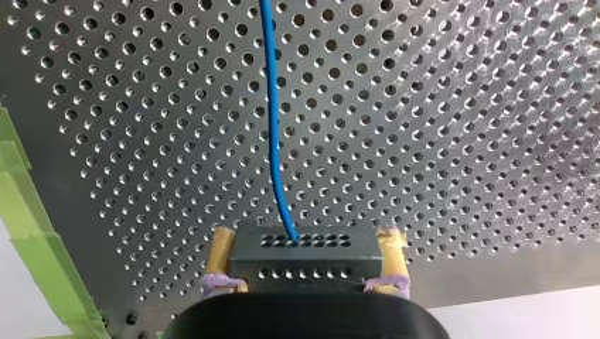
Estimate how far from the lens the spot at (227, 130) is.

0.337 meters

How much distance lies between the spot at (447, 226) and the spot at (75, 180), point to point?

0.324 meters

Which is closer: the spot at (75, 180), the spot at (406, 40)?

the spot at (406, 40)

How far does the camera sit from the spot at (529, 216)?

0.391 meters

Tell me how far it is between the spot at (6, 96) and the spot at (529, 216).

0.443 meters

